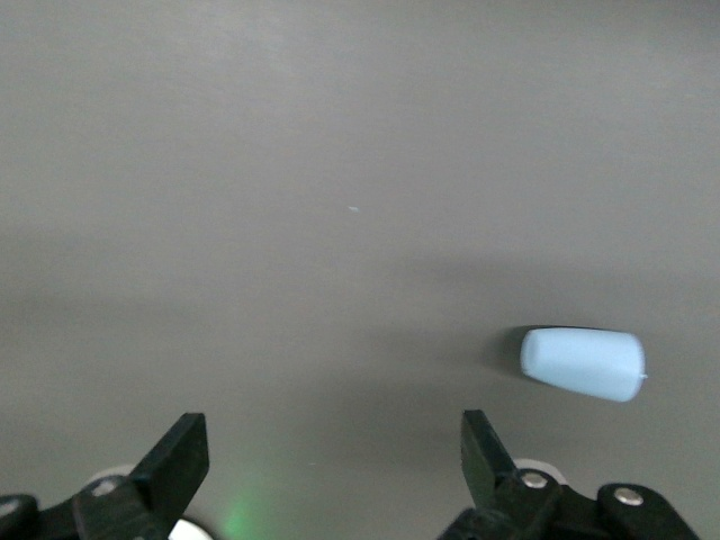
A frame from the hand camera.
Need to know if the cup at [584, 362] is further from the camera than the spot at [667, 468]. No.
